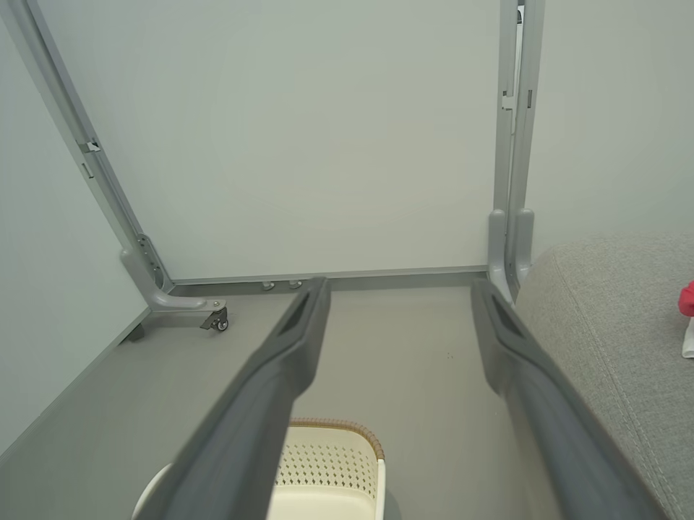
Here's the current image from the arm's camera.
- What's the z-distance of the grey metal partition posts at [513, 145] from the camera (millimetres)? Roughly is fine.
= 747
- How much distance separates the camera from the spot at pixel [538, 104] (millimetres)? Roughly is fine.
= 692
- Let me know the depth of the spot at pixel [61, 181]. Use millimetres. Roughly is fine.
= 793
